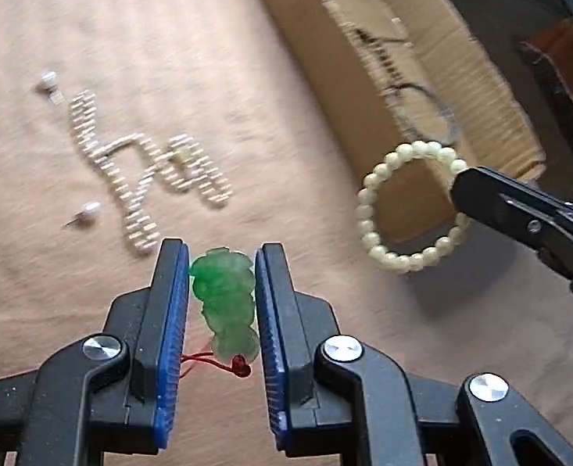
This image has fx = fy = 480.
Give me the depth of the spot at pixel x=464, y=95. [millimeters] A rough figure will do. Don't use digits.
Answer: four hundred six millimetres
Give me the depth of the spot at pixel x=443, y=406. [millimeters] A rough figure will do. Don't use digits.
Answer: seventy-seven millimetres
Give me the depth of the spot at pixel x=538, y=234. [millimeters] A rough figure will do. Don't use digits.
Answer: one hundred fifty-five millimetres
Give me the depth of the spot at pixel x=220, y=343. [millimeters] A rough figure will do. Don't use digits.
Answer: one hundred nineteen millimetres
